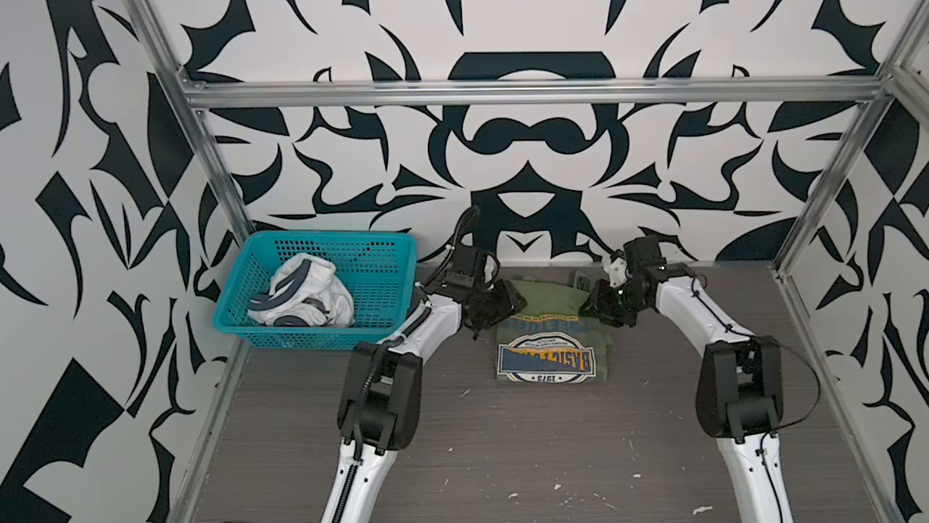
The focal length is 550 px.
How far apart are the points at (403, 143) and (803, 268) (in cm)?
91.6
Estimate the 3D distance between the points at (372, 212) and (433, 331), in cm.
47.1
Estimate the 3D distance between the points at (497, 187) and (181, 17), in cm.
59.7
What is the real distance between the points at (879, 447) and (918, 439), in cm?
8.2
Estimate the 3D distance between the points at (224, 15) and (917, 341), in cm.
122.0
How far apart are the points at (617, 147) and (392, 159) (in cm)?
44.0
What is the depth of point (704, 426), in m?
0.742
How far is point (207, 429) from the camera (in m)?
1.038
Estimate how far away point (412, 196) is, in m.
1.152
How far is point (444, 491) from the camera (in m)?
0.907
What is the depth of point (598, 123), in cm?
103.1
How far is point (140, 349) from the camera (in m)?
0.874
